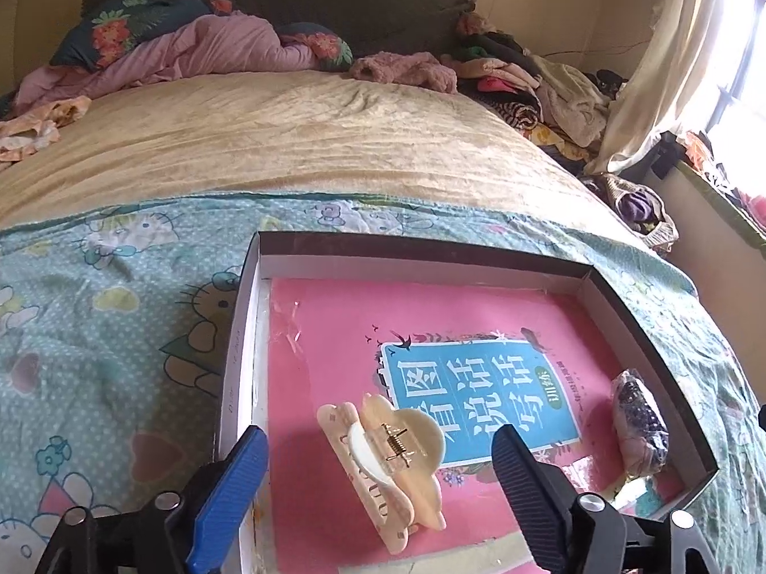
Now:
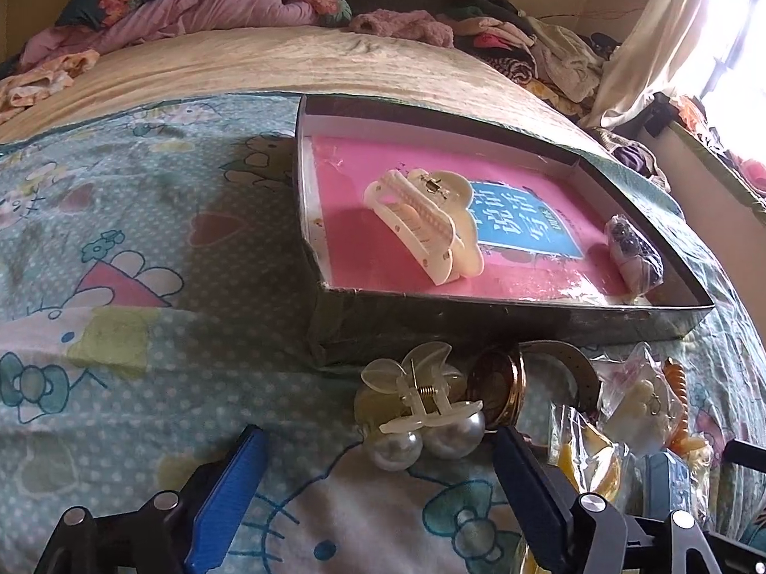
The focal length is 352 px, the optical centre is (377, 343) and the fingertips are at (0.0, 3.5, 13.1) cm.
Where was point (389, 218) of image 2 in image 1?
[345, 459]
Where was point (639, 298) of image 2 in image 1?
[634, 482]
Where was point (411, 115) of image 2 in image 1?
[390, 246]
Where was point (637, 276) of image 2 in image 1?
[637, 459]
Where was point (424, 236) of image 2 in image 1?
[381, 500]
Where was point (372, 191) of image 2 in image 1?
[326, 418]
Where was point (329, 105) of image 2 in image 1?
[289, 243]
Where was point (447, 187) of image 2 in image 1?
[412, 444]
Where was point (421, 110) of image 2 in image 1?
[406, 237]
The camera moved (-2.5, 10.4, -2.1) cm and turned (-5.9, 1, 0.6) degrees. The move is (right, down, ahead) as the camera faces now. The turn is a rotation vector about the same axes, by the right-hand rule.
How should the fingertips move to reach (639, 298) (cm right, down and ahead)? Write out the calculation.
In image 1: (634, 482)
Lens distortion: too large to triangulate
Depth ~ 21.4 cm
Right of the camera ~ 20.1 cm
Down from the camera ~ -3.5 cm
Offset = (right, down, depth) - fingertips = (20.1, -3.5, 21.4) - (0.0, 3.5, 13.1) = (20.1, -7.0, 8.3) cm
Between the fingers? no
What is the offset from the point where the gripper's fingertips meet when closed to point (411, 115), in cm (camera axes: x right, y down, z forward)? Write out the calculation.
In image 1: (390, 246)
Lens distortion: too large to triangulate
Depth ~ 25.5 cm
Right of the camera ~ 2.9 cm
Down from the camera ~ -19.6 cm
Offset = (right, down, depth) - fingertips = (2.9, -19.6, 25.5) - (0.0, 3.5, 13.1) = (2.9, -23.1, 12.4) cm
Between the fingers? no
